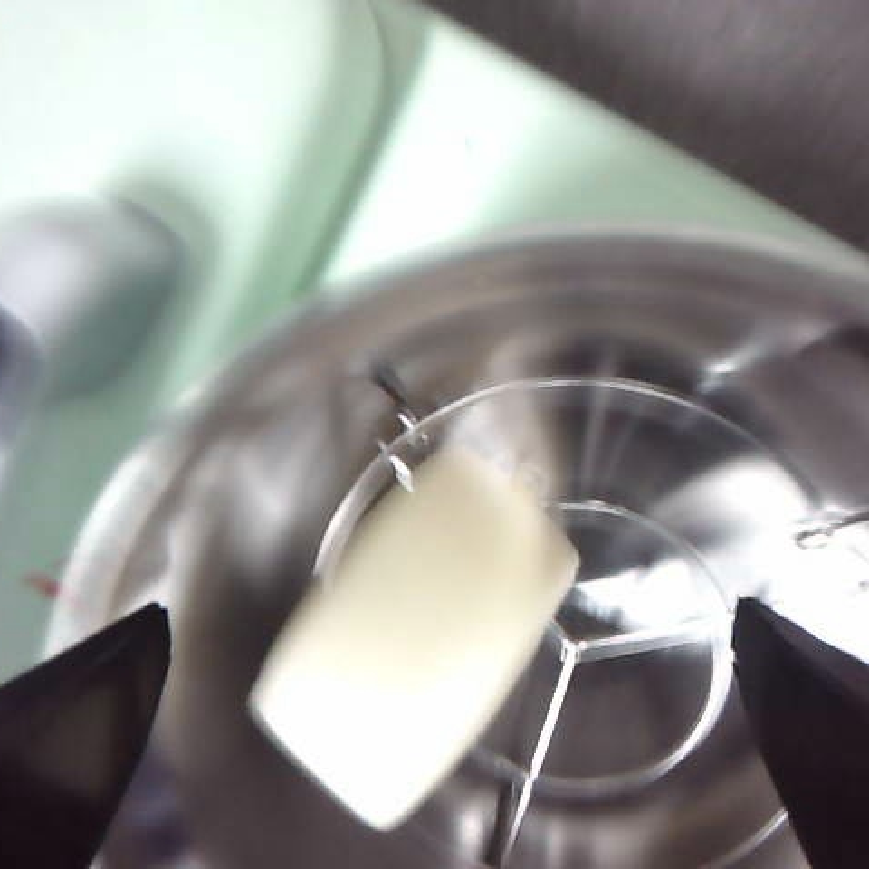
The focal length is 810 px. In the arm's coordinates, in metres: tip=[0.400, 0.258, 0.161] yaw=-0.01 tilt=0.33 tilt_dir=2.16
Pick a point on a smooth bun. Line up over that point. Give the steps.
Smooth bun: pixel (420, 636)
Going straight down, the gripper lands at: (468, 606)
Error right in the image ≈ -0.008 m
Error up in the image ≈ -0.005 m
Image right, in the arm's axes = (cos(yaw), sin(yaw)) = (cos(-0.01), sin(-0.01)) = (1.000, -0.010)
Image up, in the arm's axes = (-sin(yaw), cos(yaw)) = (0.010, 1.000)
Move = error right × image right + error up × image up = -0.008 × (1.000, -0.010) + (-0.005) × (0.010, 1.000) = (-0.008, -0.005) m
Goal = tip + move = (0.400, 0.258) + (-0.008, -0.005) = (0.392, 0.253) m
Length of the move = √((-0.008)² + (-0.005)²) = 0.009 m
Lined up already (within 0.02 m)? 0.009 < 0.02, so yes
